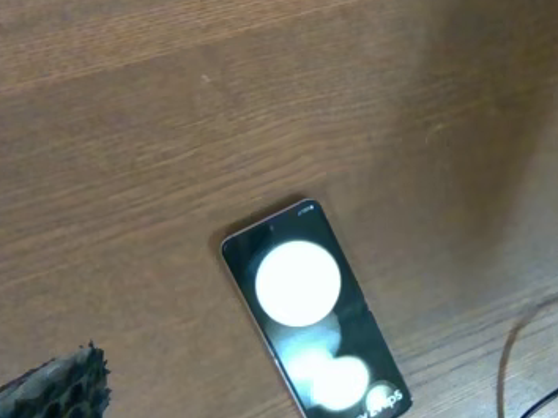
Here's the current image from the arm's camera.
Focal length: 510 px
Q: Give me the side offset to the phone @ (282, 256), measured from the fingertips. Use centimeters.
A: left by 4.5
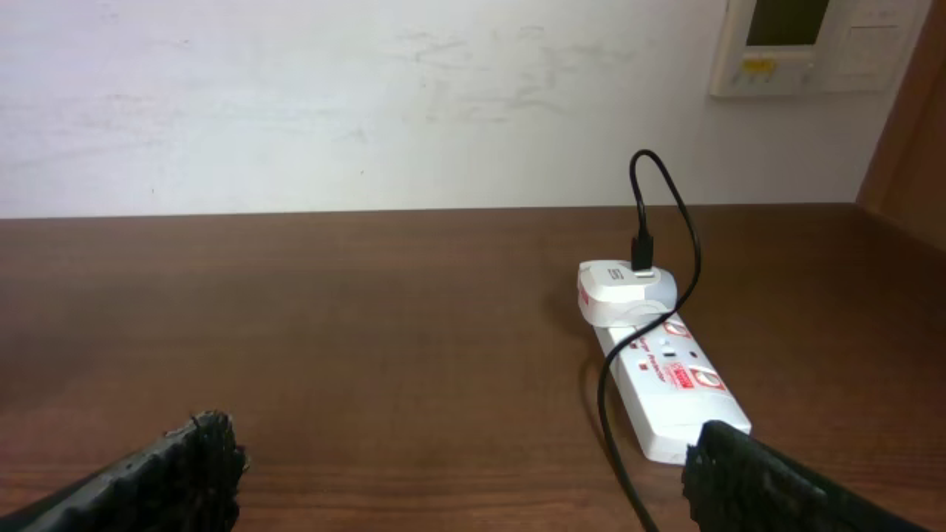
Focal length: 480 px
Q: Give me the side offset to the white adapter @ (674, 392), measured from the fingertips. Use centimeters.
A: right by 12.9
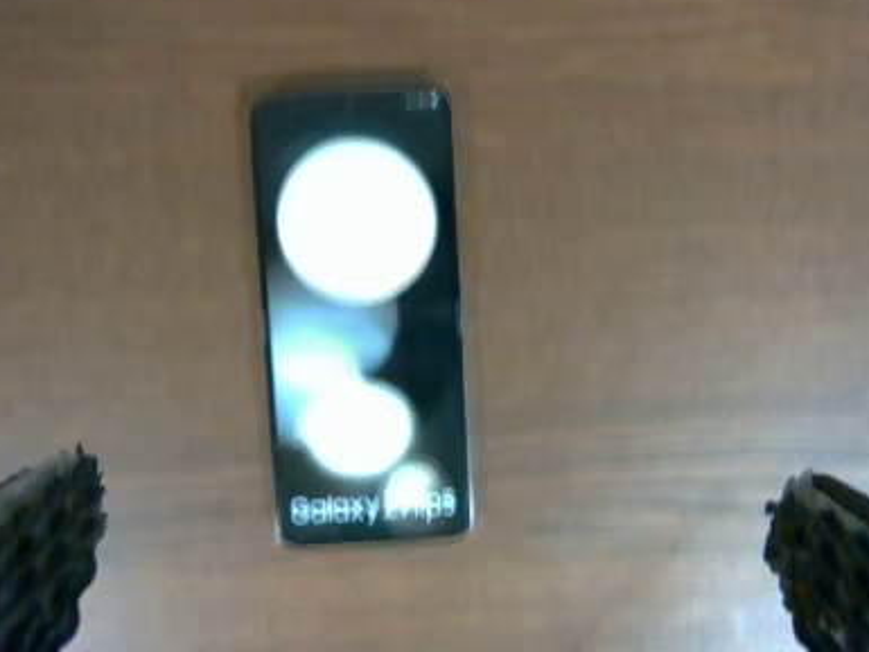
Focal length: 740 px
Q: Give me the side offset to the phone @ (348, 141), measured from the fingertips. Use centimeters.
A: left by 3.7
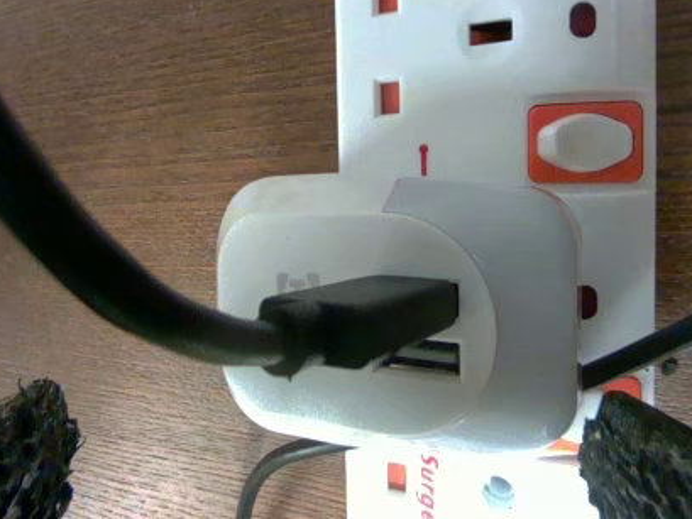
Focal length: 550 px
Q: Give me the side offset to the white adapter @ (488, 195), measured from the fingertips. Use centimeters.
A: right by 2.4
